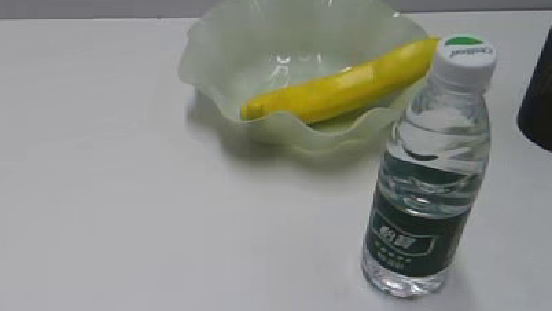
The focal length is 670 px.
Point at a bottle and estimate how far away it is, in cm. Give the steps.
Pixel: (434, 161)
Edges: (384, 150), (481, 180)
Apparent size = sqrt((481 - 384)^2 + (180 - 150)^2) = 102 px
Actual size: about 5.5 cm
Distance = focal length * actual size / apparent size = 670 * 5.5 / 102 = 36.1 cm
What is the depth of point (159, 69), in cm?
63.3
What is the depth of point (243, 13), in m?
0.60
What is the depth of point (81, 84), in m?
0.62
